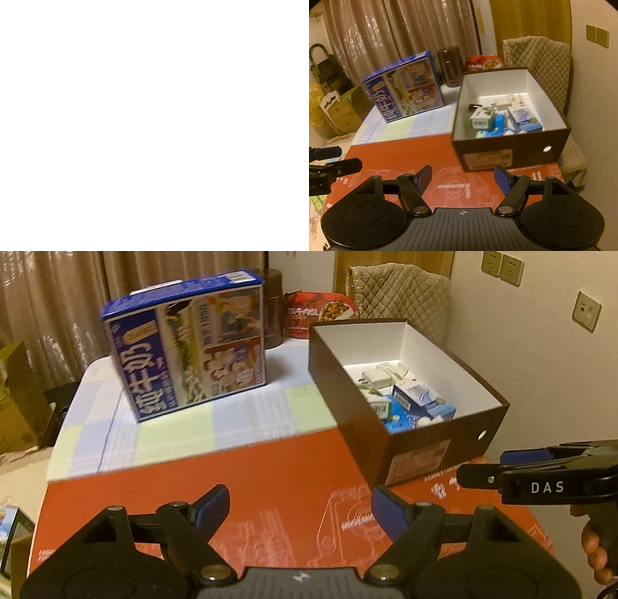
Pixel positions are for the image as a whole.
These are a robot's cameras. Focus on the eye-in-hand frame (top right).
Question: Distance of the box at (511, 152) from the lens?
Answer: 0.283 m.

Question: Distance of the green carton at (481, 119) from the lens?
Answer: 0.378 m.

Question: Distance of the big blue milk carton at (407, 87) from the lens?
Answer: 0.495 m.

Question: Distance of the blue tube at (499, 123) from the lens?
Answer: 0.401 m.

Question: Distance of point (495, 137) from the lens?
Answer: 0.256 m.

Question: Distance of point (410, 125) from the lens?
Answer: 0.539 m.

